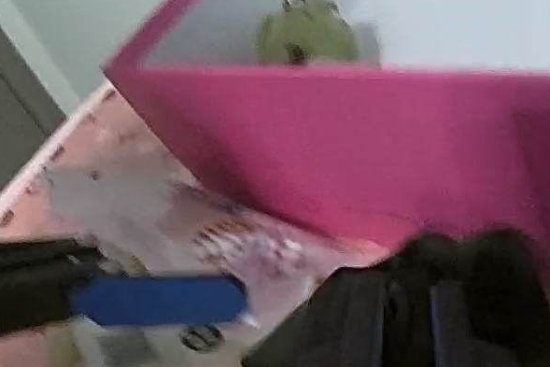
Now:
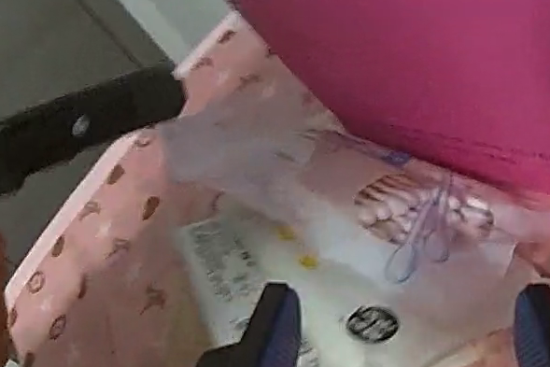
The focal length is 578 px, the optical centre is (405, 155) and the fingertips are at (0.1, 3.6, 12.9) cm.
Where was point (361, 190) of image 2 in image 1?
[199, 232]
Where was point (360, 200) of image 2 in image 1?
[197, 240]
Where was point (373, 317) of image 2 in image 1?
[202, 332]
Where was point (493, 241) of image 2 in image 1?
[303, 275]
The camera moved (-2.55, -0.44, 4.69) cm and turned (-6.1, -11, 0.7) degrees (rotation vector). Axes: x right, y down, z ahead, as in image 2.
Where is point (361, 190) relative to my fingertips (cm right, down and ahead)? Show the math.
Match in image 1: (199, 232)
Lens distortion: too large to triangulate
Depth by eye ≈ 20.8 cm
Right of the camera = (x - centre x) * depth / focal length = (361 - 405) * 20.8 / 578 = -1.6 cm
Down from the camera = (y - centre y) * depth / focal length = (190 - 155) * 20.8 / 578 = 1.3 cm
From the fingertips = (right, down, depth) - fingertips = (-1.6, 1.3, 20.8) - (0.1, 3.6, 12.9) = (-1.7, -2.3, 7.9) cm
Between the fingers? no
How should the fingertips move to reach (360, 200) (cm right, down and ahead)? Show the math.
Match in image 1: (197, 240)
Lens distortion: too large to triangulate
Depth by eye ≈ 20.3 cm
Right of the camera = (x - centre x) * depth / focal length = (360 - 405) * 20.3 / 578 = -1.6 cm
Down from the camera = (y - centre y) * depth / focal length = (200 - 155) * 20.3 / 578 = 1.6 cm
From the fingertips = (right, down, depth) - fingertips = (-1.6, 1.6, 20.3) - (0.1, 3.6, 12.9) = (-1.7, -2.0, 7.4) cm
Between the fingers? no
